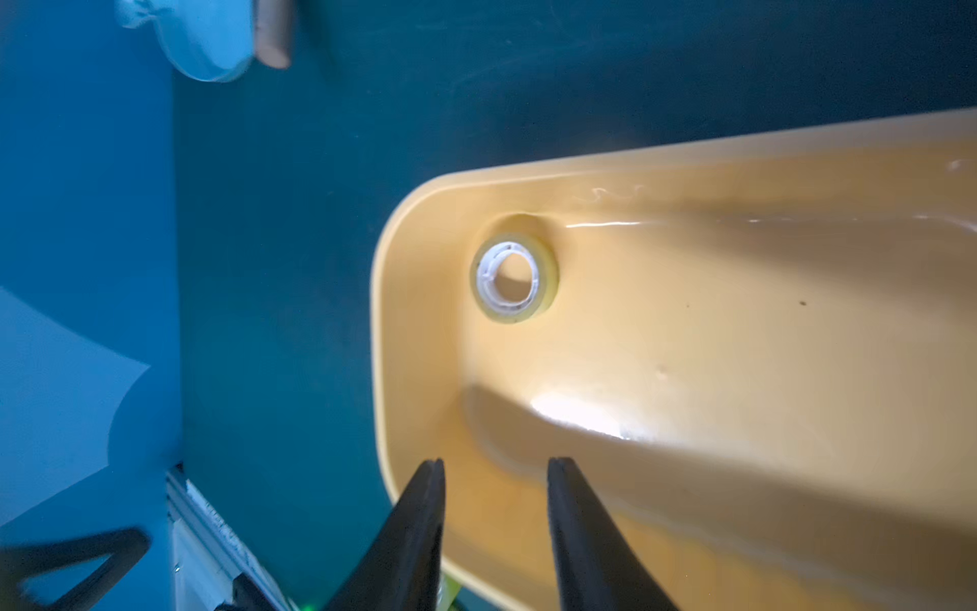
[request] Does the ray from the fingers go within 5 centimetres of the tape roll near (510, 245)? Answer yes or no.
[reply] Yes.
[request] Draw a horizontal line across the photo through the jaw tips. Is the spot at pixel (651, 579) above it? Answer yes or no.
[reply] No.
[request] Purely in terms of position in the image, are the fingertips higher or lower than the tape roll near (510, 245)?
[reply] Lower.
